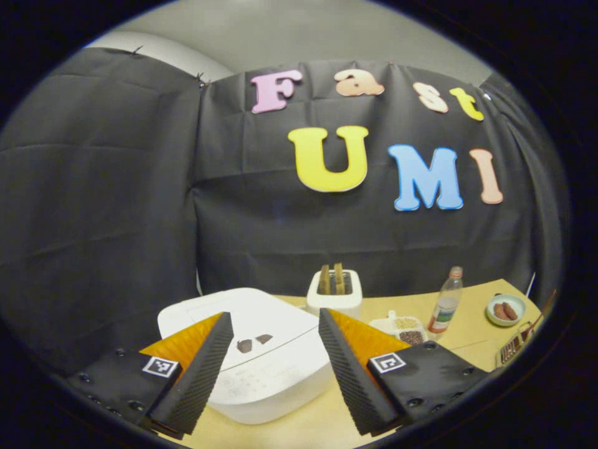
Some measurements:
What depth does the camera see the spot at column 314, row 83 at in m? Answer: 0.781 metres
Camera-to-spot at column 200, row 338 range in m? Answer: 0.094 metres
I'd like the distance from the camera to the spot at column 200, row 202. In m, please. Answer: 0.946 metres
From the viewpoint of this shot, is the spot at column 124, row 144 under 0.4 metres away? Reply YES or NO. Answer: NO
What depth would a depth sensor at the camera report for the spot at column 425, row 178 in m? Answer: 0.705 metres
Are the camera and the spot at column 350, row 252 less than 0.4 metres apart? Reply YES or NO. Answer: NO
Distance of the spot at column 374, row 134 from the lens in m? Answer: 0.738 metres
